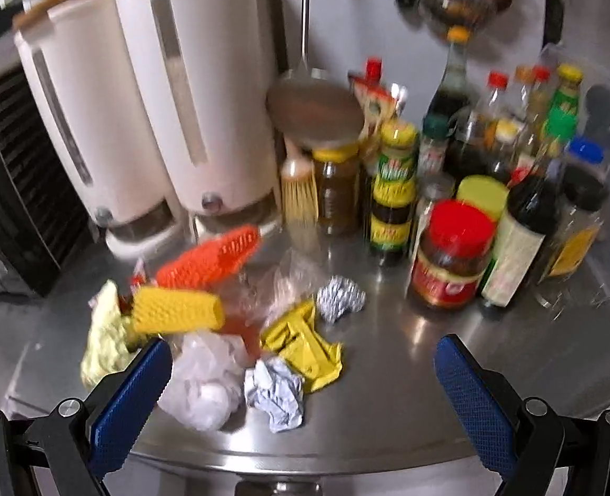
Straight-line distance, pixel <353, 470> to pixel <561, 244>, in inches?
around 12.3 in
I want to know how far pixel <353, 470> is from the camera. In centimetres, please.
around 24.2 cm
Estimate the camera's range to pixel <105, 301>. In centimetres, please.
around 30.9 cm
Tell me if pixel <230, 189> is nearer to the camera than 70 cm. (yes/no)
yes
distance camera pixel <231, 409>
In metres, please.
around 0.274 m
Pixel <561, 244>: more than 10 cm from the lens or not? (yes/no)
yes
